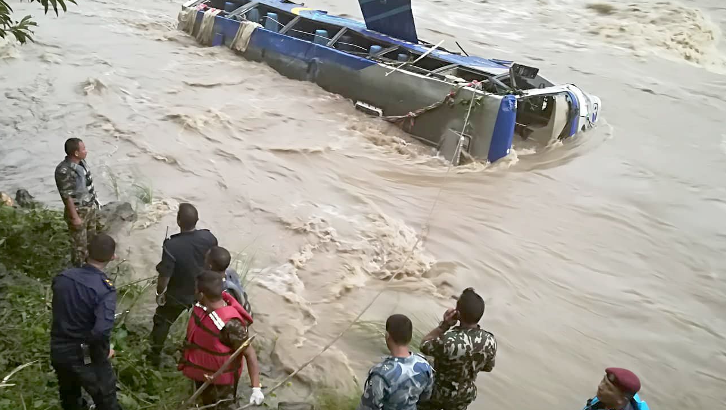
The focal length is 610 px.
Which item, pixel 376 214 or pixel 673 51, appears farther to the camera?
pixel 673 51

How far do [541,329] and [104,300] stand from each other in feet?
13.0

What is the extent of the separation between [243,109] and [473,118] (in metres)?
3.55

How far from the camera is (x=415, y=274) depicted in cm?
615

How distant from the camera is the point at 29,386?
3483 mm

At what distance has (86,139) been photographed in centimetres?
799

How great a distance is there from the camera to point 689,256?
7.03 m

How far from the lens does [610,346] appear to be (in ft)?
18.1

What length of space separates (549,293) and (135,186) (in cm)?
468

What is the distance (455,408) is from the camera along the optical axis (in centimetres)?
353

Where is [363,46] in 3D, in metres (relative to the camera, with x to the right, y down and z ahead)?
(0.01, -2.49, 9.61)

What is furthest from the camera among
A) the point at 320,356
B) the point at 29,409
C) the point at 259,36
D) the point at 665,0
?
the point at 665,0

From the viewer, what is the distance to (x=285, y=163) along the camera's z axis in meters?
8.08

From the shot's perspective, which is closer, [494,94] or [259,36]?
[494,94]

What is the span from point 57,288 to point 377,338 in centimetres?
269

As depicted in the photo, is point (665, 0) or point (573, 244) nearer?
point (573, 244)

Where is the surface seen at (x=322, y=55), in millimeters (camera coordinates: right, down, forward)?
(-628, -2315, 9409)

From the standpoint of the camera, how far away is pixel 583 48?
14241 millimetres

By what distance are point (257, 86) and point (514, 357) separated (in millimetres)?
6413

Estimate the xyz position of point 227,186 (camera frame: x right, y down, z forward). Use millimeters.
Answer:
(-1650, -221, 7375)

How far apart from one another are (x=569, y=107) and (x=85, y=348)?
23.8 ft

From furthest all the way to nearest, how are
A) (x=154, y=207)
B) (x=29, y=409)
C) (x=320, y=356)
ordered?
(x=154, y=207) → (x=320, y=356) → (x=29, y=409)

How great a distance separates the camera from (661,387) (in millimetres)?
5115
